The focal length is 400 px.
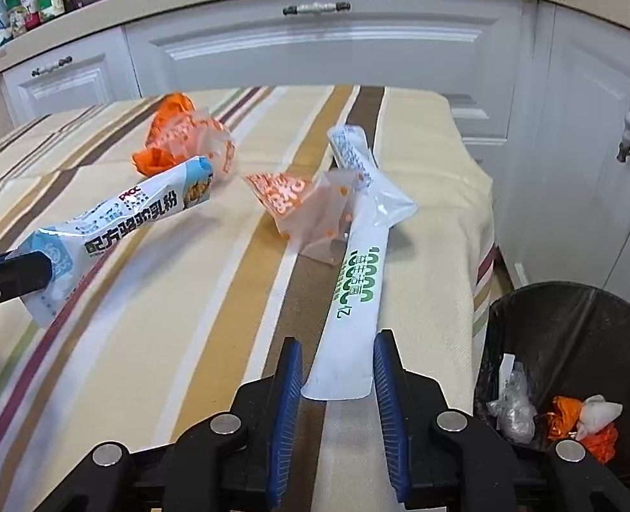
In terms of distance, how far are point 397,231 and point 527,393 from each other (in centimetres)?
30.5

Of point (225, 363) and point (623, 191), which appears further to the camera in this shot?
point (623, 191)

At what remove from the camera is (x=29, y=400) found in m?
0.155

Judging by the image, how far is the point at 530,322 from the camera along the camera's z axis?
1.356ft

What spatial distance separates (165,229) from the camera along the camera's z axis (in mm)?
252

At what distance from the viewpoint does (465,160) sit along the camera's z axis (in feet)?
0.955

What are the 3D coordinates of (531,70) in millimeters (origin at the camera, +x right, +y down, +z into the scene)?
(418, -364, 621)

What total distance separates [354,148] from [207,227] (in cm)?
10.7

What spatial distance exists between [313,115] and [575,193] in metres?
0.460

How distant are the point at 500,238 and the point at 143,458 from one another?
995 mm

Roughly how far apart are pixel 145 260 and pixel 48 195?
192 millimetres

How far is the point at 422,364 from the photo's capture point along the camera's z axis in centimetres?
15.9

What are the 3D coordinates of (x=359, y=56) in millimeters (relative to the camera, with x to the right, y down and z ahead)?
(79, -368, 657)

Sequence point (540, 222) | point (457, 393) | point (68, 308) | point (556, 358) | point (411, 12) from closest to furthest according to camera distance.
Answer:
point (457, 393)
point (68, 308)
point (556, 358)
point (411, 12)
point (540, 222)

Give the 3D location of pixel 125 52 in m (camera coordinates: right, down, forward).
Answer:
(-0.390, -0.409, 0.656)

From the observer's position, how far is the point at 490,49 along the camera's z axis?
0.620 metres

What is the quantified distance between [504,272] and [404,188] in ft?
2.749

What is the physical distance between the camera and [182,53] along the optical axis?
0.671 metres

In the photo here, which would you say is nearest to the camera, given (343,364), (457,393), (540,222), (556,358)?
(343,364)

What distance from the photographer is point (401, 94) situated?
1.369 ft

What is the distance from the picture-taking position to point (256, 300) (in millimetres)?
198

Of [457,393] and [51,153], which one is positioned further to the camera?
[51,153]

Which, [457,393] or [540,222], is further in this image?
[540,222]
